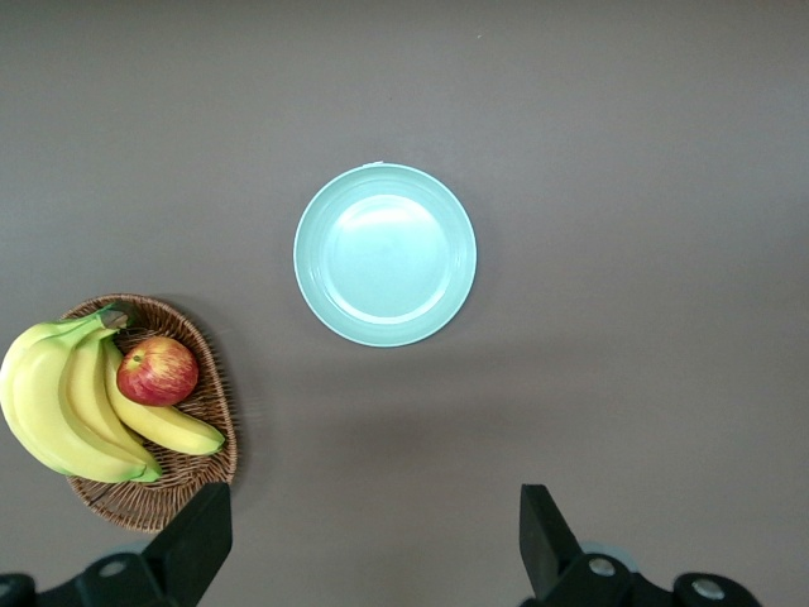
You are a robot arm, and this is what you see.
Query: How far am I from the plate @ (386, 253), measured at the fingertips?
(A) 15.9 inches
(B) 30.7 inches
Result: A
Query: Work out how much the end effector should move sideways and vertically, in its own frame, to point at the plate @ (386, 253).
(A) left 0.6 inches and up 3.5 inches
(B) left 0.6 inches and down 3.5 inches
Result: A
